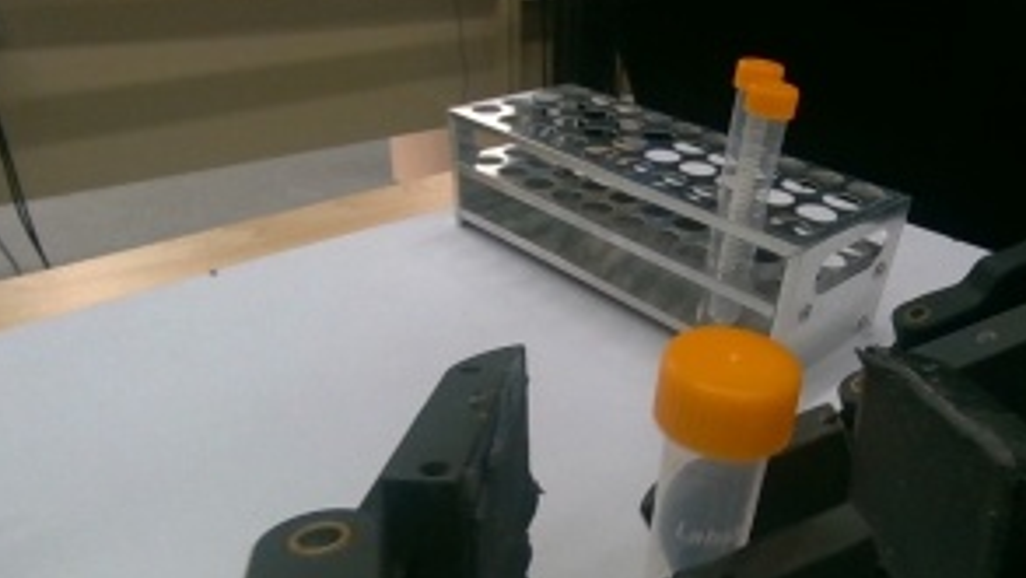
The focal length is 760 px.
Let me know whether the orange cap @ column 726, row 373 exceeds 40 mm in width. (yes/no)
no
